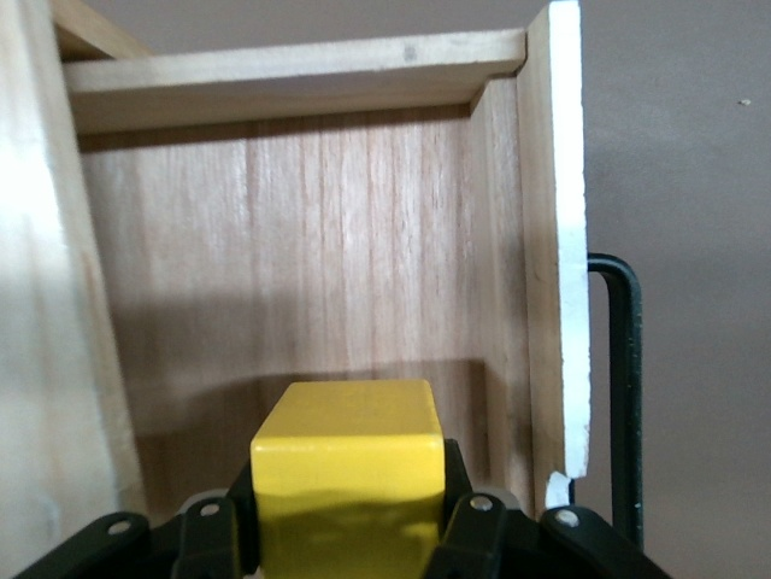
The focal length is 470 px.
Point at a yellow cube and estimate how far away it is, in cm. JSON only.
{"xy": [349, 452], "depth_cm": 11.7}
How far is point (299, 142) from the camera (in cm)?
18.2
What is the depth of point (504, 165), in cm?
15.7
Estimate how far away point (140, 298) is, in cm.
19.2
